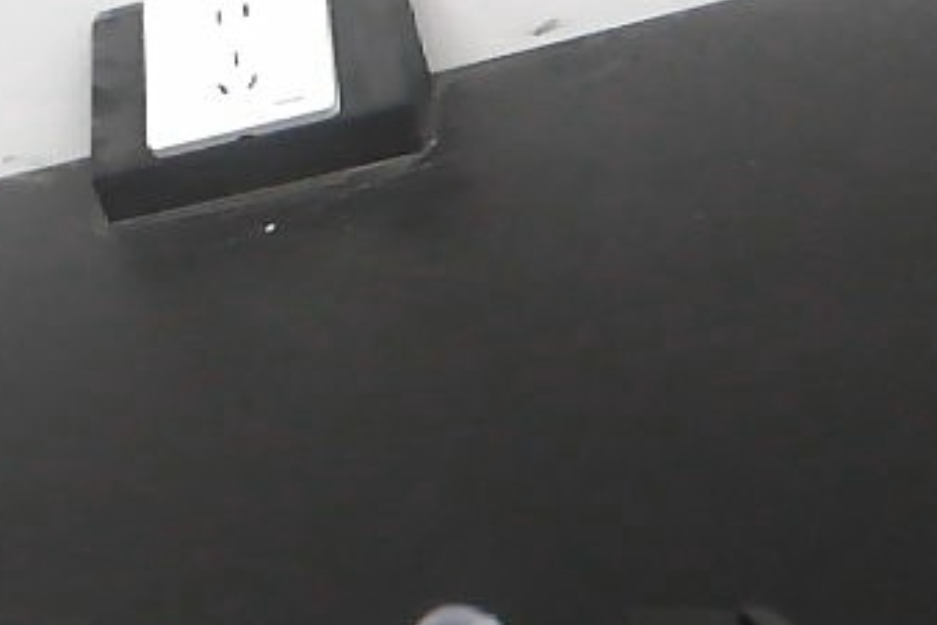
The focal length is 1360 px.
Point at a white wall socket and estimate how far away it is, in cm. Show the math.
Position in the image: (236, 45)
Opposite edges: (146, 76), (329, 32)
Span in the image = √((329 − 146)² + (76 − 32)²) = 188 px
Real span ≈ 8.4 cm
Distance = focal length × real span ÷ span in the image = 1360 × 8.4 ÷ 188 = 60.8 cm
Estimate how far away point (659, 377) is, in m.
0.391
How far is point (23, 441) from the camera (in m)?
0.463
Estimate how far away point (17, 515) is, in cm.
42.6
